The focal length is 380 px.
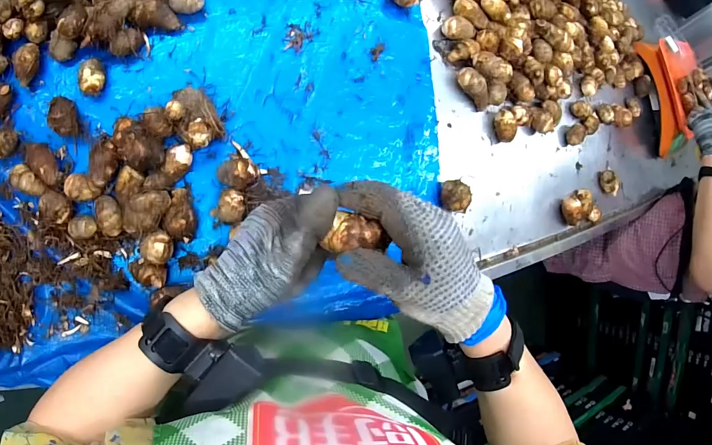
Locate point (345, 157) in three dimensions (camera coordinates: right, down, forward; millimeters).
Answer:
(-13, -83, 485)

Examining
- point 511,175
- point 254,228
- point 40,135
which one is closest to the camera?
point 254,228

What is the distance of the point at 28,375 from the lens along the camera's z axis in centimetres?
32.6

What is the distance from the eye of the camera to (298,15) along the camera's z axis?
1.501 feet

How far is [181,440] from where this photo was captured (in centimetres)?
18.3

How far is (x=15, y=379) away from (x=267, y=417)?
40.7cm

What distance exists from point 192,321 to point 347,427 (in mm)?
126

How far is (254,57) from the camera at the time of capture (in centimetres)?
44.4

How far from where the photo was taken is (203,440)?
18.6 cm

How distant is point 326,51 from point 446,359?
0.398 m

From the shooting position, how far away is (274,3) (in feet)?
1.465

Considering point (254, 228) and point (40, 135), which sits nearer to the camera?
point (254, 228)

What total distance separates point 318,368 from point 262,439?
115 millimetres

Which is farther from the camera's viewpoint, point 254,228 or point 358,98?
point 358,98

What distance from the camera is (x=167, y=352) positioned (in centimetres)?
22.5

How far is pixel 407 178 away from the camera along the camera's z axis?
50.8 centimetres

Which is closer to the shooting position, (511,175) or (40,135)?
(40,135)

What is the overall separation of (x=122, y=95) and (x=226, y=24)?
16.4 cm

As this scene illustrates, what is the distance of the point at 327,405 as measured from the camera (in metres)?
0.245

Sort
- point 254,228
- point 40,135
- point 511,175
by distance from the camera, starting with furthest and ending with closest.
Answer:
point 511,175
point 40,135
point 254,228

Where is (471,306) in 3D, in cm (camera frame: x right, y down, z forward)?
(8.6, 5.9, 26.5)

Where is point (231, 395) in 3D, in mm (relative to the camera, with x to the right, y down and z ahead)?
(-87, 127, 246)

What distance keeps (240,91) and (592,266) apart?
0.825 metres
